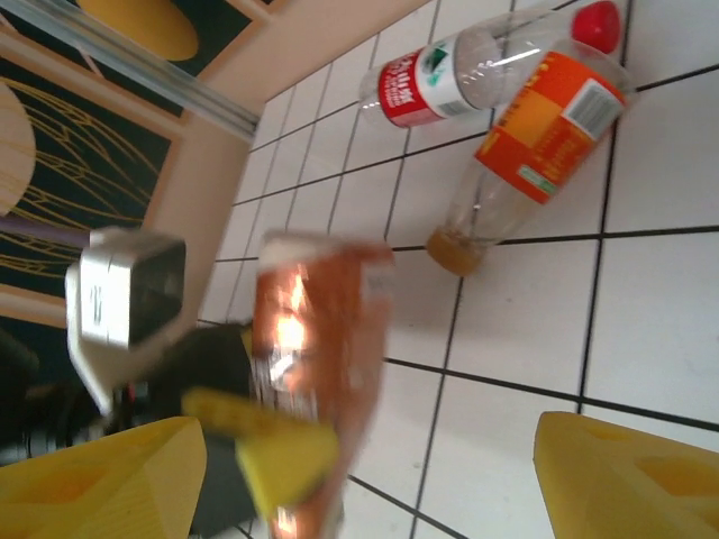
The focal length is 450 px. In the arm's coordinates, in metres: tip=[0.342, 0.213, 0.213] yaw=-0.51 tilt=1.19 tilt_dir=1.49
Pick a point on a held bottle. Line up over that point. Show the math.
Held bottle: pixel (315, 358)
Where the gripper would land: (673, 490)
Error right in the image ~ -0.060 m
Error up in the image ~ 0.042 m
Image right, in the arm's axes = (cos(yaw), sin(yaw)) = (cos(-0.51), sin(-0.51)) = (0.873, -0.488)
Image up, in the arm's axes = (-sin(yaw), cos(yaw)) = (0.488, 0.873)
Move = error right * image right + error up * image up = -0.060 * (0.873, -0.488) + 0.042 * (0.488, 0.873) = (-0.032, 0.066) m
Goal = tip + move = (0.342, 0.213) + (-0.032, 0.066) = (0.310, 0.279) m
Distance to move = sqrt((-0.032)**2 + 0.066**2) = 0.073 m
Already lined up (within 0.02 m)? 0.073 >= 0.02, so no
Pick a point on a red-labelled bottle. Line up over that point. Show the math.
Red-labelled bottle: pixel (444, 73)
Where the gripper would land: (673, 490)
Error right in the image ~ -0.041 m
Error up in the image ~ 0.296 m
Image right, in the arm's axes = (cos(yaw), sin(yaw)) = (cos(-0.51), sin(-0.51)) = (0.873, -0.488)
Image up, in the arm's axes = (-sin(yaw), cos(yaw)) = (0.488, 0.873)
Move = error right * image right + error up * image up = -0.041 * (0.873, -0.488) + 0.296 * (0.488, 0.873) = (0.109, 0.278) m
Goal = tip + move = (0.342, 0.213) + (0.109, 0.278) = (0.451, 0.491) m
Distance to move = sqrt(0.109**2 + 0.278**2) = 0.299 m
Already lined up (within 0.02 m)? 0.299 >= 0.02, so no
